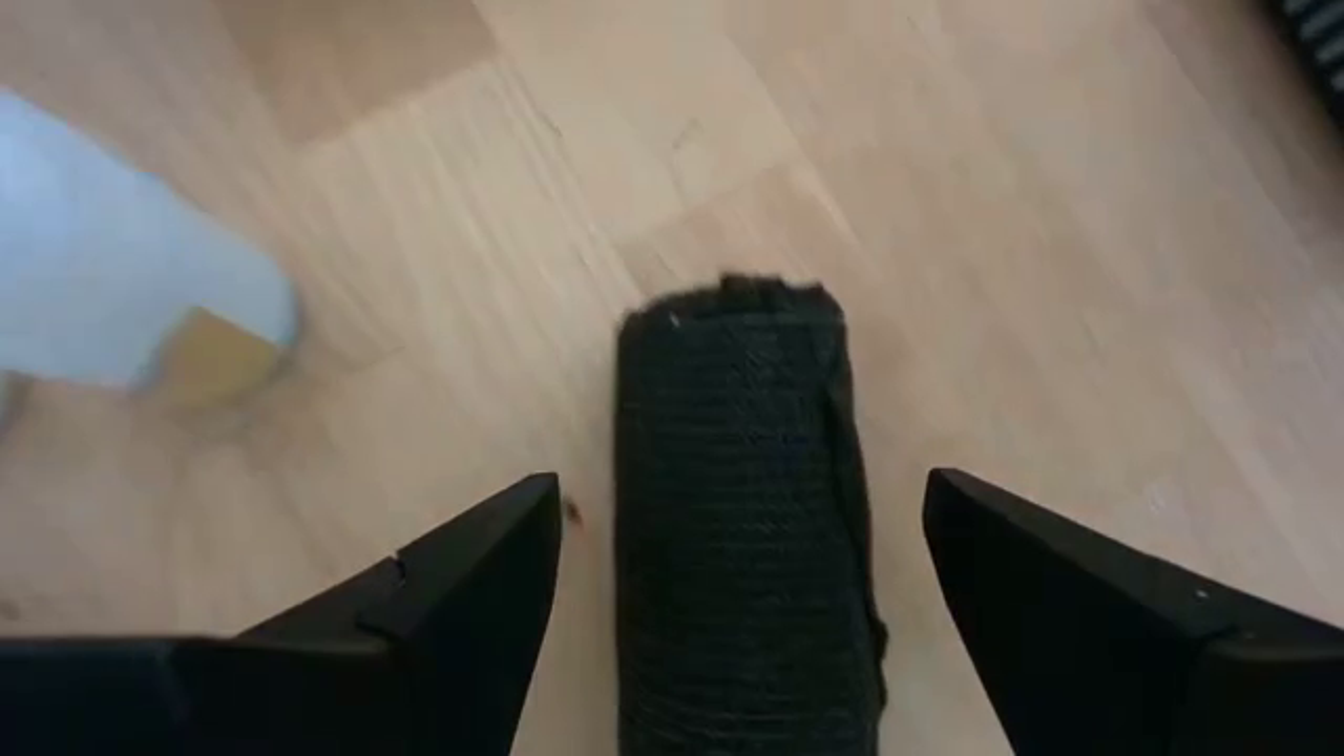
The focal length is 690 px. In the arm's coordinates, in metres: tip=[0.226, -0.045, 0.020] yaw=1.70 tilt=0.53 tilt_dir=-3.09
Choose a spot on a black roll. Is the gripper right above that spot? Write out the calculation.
Black roll: pixel (740, 523)
Going straight down, the gripper lands at: (740, 502)
Offset right in the image ≈ -0.001 m
Offset up in the image ≈ -0.004 m
Image right, in the arm's axes = (cos(yaw), sin(yaw)) = (cos(1.70), sin(1.70)) = (-0.129, 0.992)
Image up, in the arm's axes = (-sin(yaw), cos(yaw)) = (-0.992, -0.129)
Move = offset right × image right + offset up × image up = -0.001 × (-0.129, 0.992) + (-0.004) × (-0.992, -0.129) = (0.004, 0.000) m
New position = tip + move = (0.226, -0.045) + (0.004, 0.000) = (0.230, -0.045) m
Distance to move = √(0.004² + 0.000²) = 0.004 m
Lined up (within 0.02 m)? 0.004 < 0.02, so yes
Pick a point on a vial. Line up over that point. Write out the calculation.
Vial: pixel (116, 274)
Going straight down, the gripper lands at: (740, 502)
Offset right in the image ≈ -0.085 m
Offset up in the image ≈ 0.028 m
Image right, in the arm's axes = (cos(yaw), sin(yaw)) = (cos(1.70), sin(1.70)) = (-0.129, 0.992)
Image up, in the arm's axes = (-sin(yaw), cos(yaw)) = (-0.992, -0.129)
Move = offset right × image right + offset up × image up = -0.085 × (-0.129, 0.992) + 0.028 × (-0.992, -0.129) = (-0.017, -0.088) m
New position = tip + move = (0.226, -0.045) + (-0.017, -0.088) = (0.209, -0.133) m
Distance to move = √((-0.017)² + (-0.088)²) = 0.090 m
Already lined up (within 0.02 m)? 0.090 ≥ 0.02, so no
